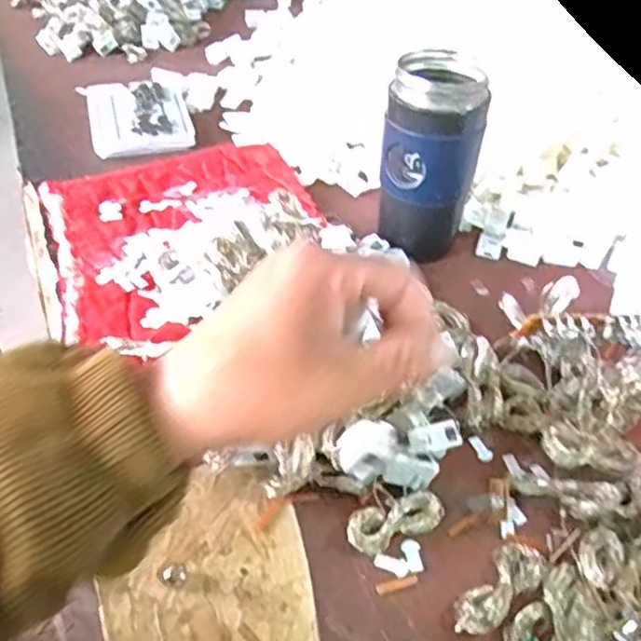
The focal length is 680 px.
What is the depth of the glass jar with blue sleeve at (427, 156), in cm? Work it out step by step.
Edge pixels: (447, 49), (411, 259)
Actual size ≈ 16.1 cm
Size in pixels = √((447 - 411)² + (259 - 49)²) = 213 px
Depth = focal length × actual size / size in pixels = 680 × 16.1 / 213 = 51.4 cm
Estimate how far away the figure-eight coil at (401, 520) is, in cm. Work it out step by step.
Edge pixels: (347, 541), (439, 500)
Actual size ≈ 5.4 cm
Size in pixels = √((439 - 347)² + (541 - 500)²) = 101 px
Depth = focal length × actual size / size in pixels = 680 × 5.4 / 101 = 36.4 cm
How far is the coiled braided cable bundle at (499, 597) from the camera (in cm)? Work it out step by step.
Edge pixels: (530, 546), (460, 633)
Actual size ≈ 5.5 cm
Size in pixels = √((530 - 460)² + (633 - 546)²) = 112 px
Depth = focal length × actual size / size in pixels = 680 × 5.5 / 112 = 33.4 cm
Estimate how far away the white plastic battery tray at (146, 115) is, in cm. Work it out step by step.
Edge pixels: (88, 121), (192, 121)
Actual size ≈ 10.5 cm
Size in pixels = 192 - 88 = 104 px
Depth = focal length × actual size / size in pixels = 680 × 10.5 / 104 = 68.7 cm
